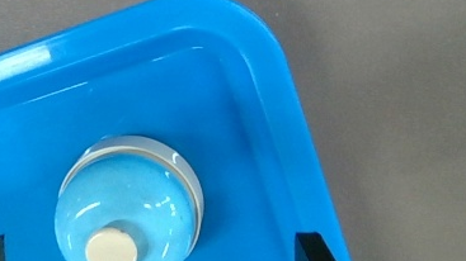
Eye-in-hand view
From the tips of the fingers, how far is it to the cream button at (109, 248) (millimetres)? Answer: Roughly 29 mm.
